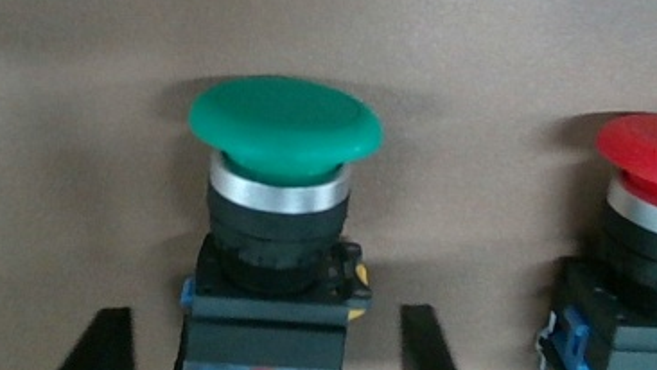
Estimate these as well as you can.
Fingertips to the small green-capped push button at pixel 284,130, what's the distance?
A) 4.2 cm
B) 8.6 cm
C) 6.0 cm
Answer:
C
